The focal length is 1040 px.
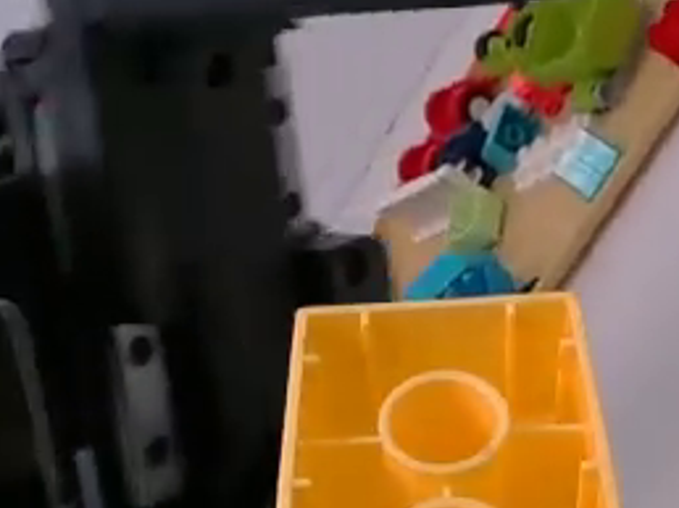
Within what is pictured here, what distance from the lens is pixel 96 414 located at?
0.192 metres

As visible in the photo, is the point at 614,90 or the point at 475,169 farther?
the point at 475,169

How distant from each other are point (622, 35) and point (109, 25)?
1.496 feet

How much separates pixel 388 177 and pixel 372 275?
64.3 cm

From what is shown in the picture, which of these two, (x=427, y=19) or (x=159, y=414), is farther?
(x=427, y=19)

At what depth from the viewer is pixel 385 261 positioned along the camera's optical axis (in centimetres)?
22.2

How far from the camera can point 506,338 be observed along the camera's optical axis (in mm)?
113

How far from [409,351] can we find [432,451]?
1.1 cm

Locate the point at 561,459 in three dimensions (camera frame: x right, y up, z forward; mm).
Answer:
(22, -21, 102)

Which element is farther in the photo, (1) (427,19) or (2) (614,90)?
(1) (427,19)

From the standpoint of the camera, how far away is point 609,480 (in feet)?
0.315

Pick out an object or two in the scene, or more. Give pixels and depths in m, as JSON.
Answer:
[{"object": "yellow block", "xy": [459, 469], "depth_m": 0.100}]

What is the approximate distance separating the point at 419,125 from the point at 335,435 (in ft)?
2.455

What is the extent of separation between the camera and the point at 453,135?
2.296 feet

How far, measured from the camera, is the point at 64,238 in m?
0.184

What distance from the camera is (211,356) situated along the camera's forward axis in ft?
0.637

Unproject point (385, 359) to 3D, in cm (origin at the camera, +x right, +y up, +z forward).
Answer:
(0.5, -1.2, 11.4)

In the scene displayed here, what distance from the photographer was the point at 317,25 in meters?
0.861
